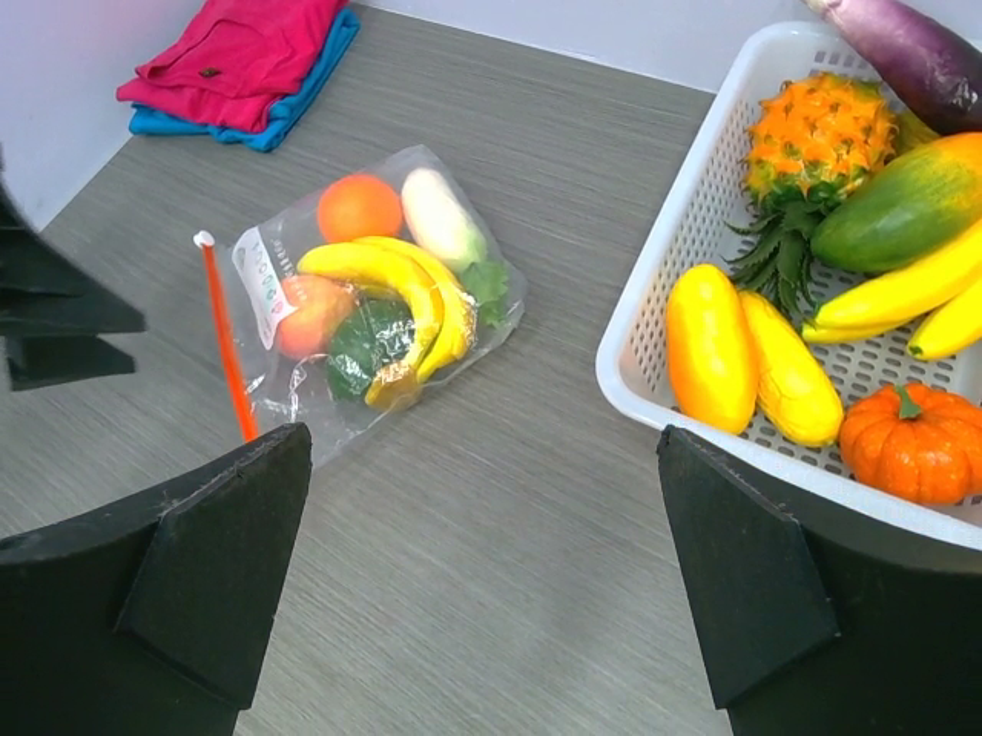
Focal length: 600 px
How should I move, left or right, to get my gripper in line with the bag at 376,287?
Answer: Going by the photo, left.
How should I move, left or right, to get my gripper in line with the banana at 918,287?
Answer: Going by the photo, right.
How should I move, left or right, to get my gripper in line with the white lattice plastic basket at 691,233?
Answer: Going by the photo, right.
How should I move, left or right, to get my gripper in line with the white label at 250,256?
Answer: Going by the photo, left.
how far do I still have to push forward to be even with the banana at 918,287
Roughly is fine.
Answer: About 21 centimeters along the axis.
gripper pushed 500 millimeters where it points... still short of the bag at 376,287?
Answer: nope
